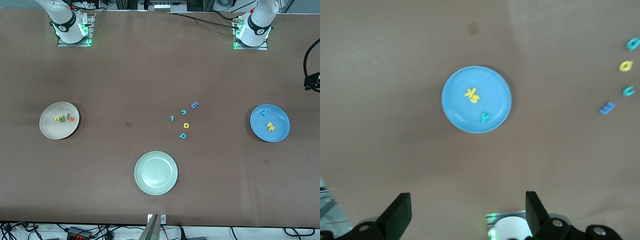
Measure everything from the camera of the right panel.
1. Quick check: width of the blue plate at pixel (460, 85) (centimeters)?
19.9
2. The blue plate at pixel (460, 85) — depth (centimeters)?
55.7
